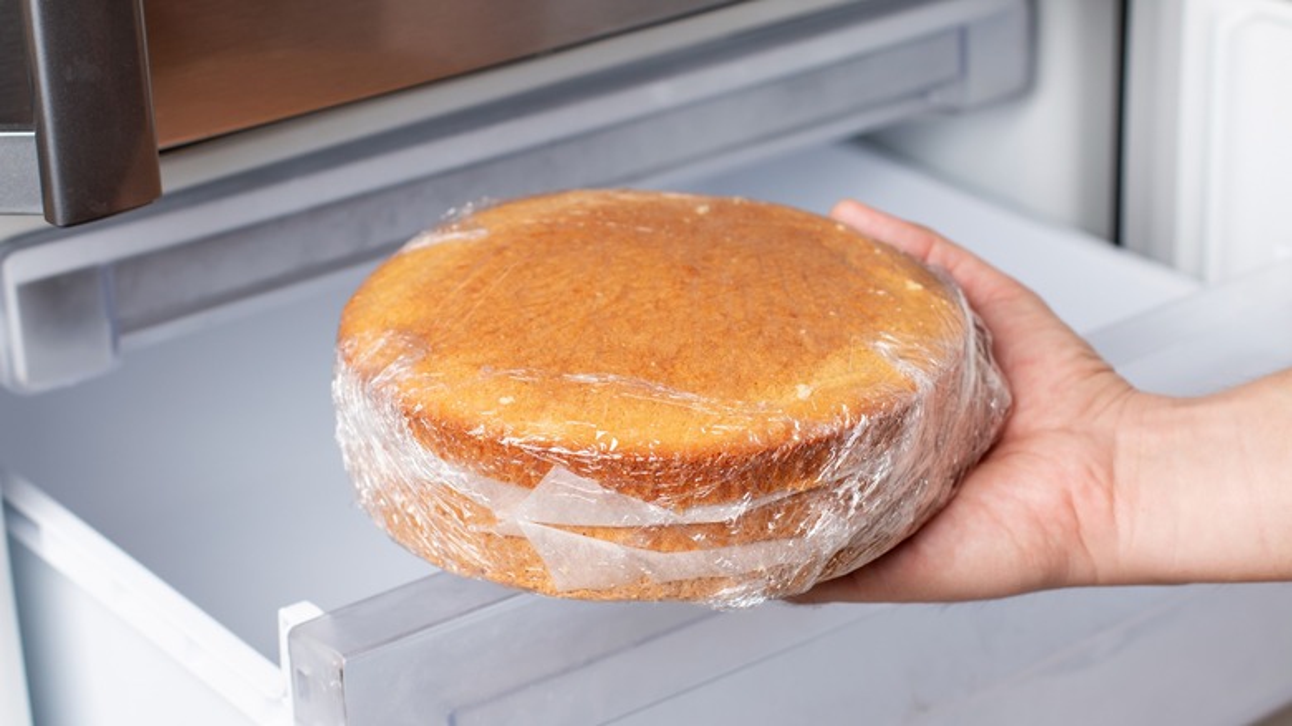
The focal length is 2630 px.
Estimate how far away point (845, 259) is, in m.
0.84
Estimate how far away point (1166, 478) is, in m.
0.86
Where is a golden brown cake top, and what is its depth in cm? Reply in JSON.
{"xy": [648, 325], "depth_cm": 79.0}
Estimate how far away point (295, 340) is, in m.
1.15
